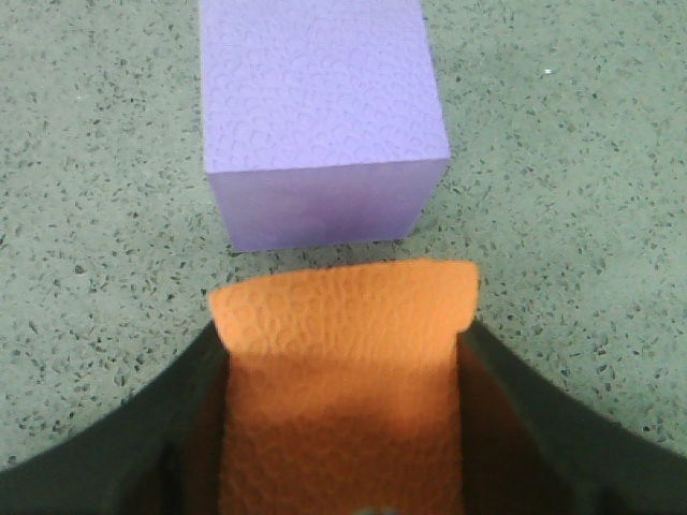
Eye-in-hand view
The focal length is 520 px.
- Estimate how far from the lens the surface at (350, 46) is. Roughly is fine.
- 14 centimetres.
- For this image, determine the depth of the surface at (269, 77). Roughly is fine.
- 14 centimetres.
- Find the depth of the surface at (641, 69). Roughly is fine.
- 22 centimetres.
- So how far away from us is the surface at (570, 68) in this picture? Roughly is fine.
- 22 centimetres.
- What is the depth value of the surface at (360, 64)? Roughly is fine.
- 14 centimetres.
